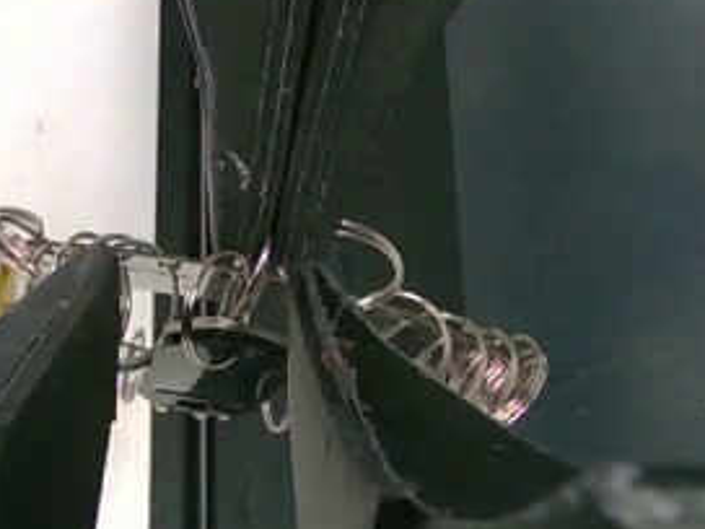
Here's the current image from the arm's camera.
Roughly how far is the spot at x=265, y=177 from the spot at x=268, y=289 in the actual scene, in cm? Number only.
2.5
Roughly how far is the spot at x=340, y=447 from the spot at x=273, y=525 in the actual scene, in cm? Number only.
38.7
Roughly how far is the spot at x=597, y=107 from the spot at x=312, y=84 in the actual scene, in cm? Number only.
49.9
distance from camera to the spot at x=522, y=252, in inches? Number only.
21.9
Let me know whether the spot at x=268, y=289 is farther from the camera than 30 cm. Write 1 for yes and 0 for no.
0
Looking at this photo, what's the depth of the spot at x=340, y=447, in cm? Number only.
9.2
